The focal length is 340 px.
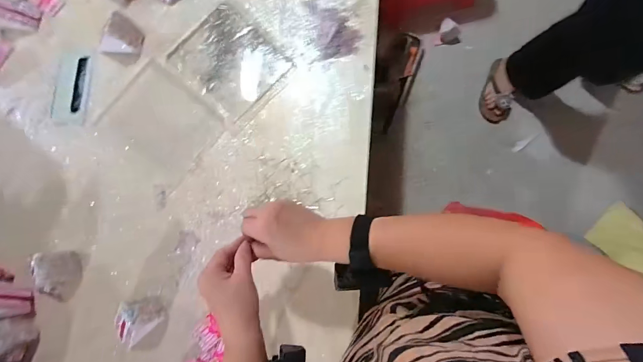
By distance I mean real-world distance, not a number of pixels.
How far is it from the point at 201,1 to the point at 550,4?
115.2 cm

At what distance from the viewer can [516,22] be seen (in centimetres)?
124.3

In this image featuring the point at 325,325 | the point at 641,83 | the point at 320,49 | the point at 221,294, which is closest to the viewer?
the point at 221,294

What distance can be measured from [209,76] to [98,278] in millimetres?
426

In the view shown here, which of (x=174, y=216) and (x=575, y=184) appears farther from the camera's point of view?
(x=575, y=184)

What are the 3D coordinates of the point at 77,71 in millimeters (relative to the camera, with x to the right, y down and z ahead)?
(-490, -219, 684)

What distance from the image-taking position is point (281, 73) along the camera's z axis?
25.34 inches

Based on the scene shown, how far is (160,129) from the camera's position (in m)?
0.65

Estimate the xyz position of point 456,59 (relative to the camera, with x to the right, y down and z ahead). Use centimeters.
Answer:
(51.7, -46.2, 132.1)

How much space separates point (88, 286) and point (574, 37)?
1565 millimetres

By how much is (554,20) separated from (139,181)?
1.37 metres

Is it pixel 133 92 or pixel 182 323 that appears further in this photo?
pixel 133 92

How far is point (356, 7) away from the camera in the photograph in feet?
2.10

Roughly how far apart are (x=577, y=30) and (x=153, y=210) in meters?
1.41

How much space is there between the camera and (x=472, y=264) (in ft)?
1.06

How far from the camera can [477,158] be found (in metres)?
1.38

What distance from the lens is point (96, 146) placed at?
2.158 feet

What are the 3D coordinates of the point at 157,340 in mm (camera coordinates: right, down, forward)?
(-288, 280, 590)

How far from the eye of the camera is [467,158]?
1.38 m

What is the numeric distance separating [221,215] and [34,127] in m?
0.41

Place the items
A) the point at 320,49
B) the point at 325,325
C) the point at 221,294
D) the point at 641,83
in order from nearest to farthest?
the point at 221,294
the point at 325,325
the point at 320,49
the point at 641,83

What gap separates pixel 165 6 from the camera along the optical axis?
2.245 ft

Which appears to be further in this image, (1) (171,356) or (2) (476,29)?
(2) (476,29)
